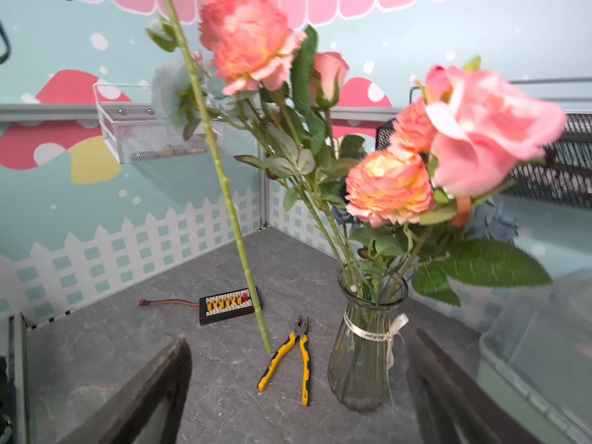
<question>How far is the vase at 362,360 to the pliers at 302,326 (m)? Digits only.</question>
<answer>0.204</answer>
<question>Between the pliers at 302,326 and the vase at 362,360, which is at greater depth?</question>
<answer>pliers</answer>
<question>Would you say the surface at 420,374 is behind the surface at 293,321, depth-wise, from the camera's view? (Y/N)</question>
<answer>N</answer>
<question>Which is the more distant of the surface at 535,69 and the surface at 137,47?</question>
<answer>surface at 137,47</answer>
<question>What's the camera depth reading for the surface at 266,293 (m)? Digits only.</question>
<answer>0.666</answer>
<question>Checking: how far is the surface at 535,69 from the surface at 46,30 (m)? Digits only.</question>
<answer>0.951</answer>
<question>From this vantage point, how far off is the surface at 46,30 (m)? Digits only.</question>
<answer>0.491</answer>
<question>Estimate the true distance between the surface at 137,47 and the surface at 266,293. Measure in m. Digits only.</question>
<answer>0.669</answer>
